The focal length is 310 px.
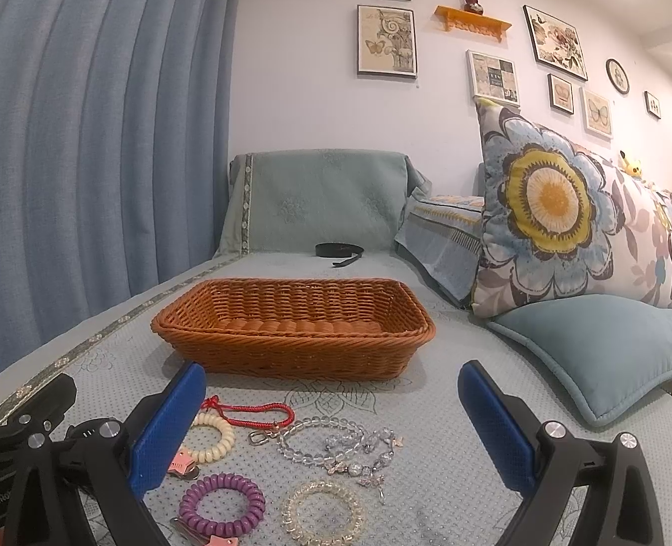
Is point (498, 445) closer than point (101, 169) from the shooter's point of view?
Yes

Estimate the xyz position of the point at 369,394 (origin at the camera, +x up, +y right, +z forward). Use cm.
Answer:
(-11.6, 3.2, 27.7)

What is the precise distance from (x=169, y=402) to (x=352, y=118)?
1493mm

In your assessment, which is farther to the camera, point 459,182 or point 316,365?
point 459,182

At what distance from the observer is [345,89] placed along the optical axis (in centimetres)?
130.9

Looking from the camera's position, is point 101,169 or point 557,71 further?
point 557,71

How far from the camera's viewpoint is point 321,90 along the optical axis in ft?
4.303

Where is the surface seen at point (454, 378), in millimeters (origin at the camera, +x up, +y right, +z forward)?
(-116, 131, 308)

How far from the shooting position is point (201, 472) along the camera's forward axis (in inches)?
6.67

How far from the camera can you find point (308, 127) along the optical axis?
135.5 cm

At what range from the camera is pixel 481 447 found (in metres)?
0.198

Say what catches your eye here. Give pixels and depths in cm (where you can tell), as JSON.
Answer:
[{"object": "black strap", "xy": [339, 251], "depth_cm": 114.1}, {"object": "purple coil band", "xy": [222, 503]}, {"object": "plain teal cushion", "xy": [605, 346]}, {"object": "empty brown wicker basket", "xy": [296, 328]}, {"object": "red cord bracelet", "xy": [249, 411]}, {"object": "flowered cushion", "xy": [566, 216], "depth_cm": 37.4}]

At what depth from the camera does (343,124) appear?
1.350 meters

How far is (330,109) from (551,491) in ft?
5.060

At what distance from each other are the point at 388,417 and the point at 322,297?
21.9 cm

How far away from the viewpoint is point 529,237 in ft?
1.302

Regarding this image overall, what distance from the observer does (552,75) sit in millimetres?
1203

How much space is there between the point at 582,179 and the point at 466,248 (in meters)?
0.288
